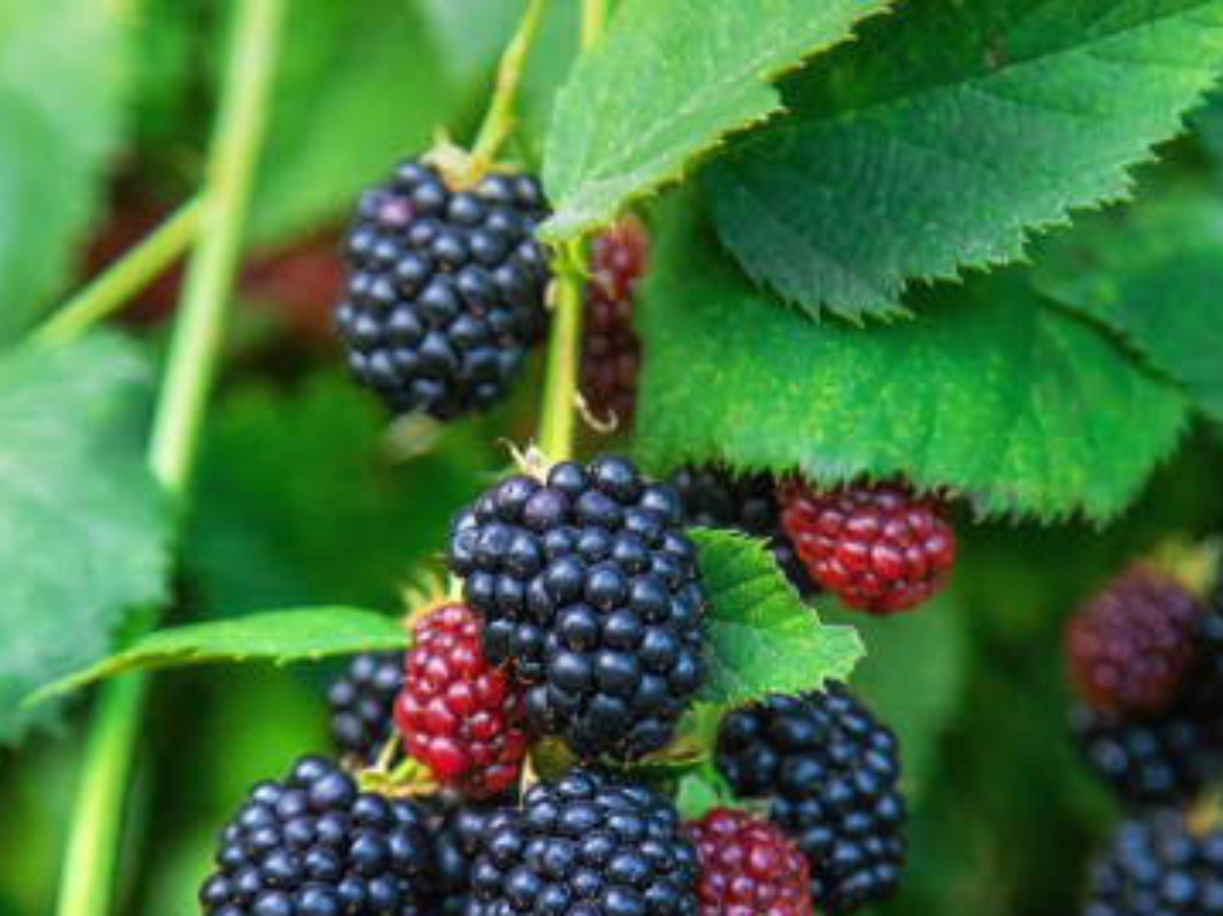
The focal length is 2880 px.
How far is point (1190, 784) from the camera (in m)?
0.314
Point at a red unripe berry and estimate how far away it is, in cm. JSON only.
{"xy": [459, 705], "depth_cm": 24.4}
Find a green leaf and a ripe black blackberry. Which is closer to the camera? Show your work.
Green leaf: at (896, 391), depth: about 26.0 cm
Ripe black blackberry: at (585, 603), depth: about 23.6 cm
Comparison: 23.6 < 26.0
Answer: ripe black blackberry
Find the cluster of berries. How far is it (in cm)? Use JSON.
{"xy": [568, 839], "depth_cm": 24.0}
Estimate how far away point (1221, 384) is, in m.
0.291
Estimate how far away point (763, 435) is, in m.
0.255
